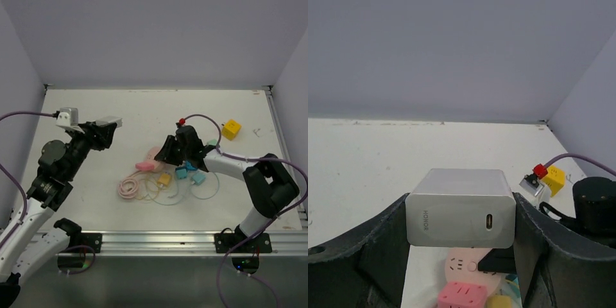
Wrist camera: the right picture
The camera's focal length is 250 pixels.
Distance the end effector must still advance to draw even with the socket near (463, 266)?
~2.3 inches

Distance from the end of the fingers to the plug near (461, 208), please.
~1.1 inches

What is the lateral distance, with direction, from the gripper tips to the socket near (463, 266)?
Left 0.6 inches

